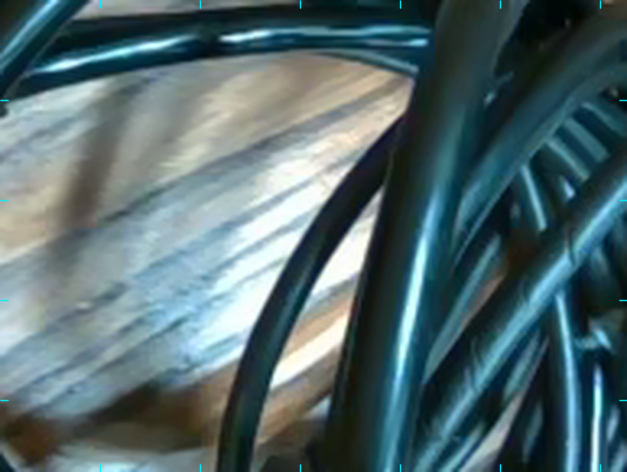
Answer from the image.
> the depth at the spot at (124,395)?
12.8 centimetres
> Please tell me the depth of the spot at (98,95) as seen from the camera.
11.5 centimetres
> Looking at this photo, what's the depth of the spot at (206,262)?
12.7 centimetres
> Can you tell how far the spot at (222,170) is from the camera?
12.5 centimetres
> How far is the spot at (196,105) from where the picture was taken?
12.1 centimetres
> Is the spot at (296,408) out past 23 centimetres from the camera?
no
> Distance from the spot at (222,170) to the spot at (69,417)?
3.3 centimetres
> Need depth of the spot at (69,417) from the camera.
12.5 centimetres
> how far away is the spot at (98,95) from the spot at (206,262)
2.4 centimetres
